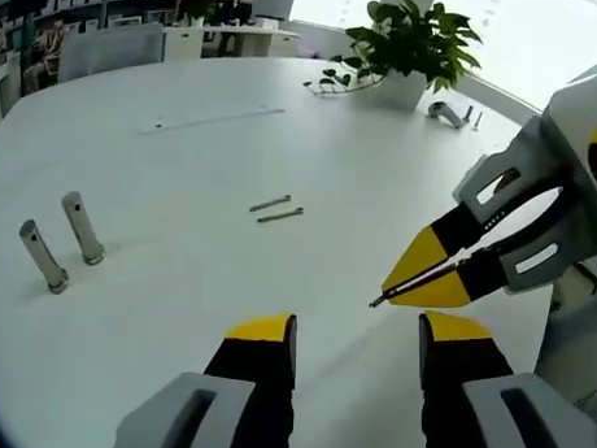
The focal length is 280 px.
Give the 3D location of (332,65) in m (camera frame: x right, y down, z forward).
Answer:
(0.131, -0.712, 1.093)

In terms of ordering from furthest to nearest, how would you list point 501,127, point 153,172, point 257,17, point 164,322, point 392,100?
point 257,17 > point 501,127 > point 392,100 > point 153,172 > point 164,322

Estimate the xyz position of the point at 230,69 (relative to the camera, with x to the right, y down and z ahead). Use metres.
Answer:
(-0.240, -0.479, 0.766)

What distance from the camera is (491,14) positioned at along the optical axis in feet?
4.42

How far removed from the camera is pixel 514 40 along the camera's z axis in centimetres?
130.8

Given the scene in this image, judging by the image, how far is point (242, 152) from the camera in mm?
379

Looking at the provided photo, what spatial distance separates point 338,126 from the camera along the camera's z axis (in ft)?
1.69

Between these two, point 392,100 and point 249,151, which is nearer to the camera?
point 249,151

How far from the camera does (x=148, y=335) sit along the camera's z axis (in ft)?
0.56

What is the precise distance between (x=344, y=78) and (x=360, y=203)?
17.53 inches

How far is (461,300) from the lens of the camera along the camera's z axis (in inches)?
4.71

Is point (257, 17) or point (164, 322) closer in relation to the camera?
point (164, 322)

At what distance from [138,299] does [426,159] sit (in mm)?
507

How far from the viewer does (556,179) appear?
0.09 m

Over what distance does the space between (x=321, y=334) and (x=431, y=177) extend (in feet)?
1.13

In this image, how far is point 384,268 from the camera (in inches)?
10.10

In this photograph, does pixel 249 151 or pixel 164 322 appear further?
pixel 249 151

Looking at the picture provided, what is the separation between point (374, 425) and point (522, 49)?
251.0 centimetres

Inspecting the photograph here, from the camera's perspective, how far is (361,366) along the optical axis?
180 mm

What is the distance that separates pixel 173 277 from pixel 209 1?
3.41 meters

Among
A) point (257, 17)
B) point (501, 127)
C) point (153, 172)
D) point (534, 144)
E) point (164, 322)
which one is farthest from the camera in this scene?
point (257, 17)

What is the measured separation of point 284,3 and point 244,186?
173.28 inches

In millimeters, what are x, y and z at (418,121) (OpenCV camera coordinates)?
(325, -283, 670)
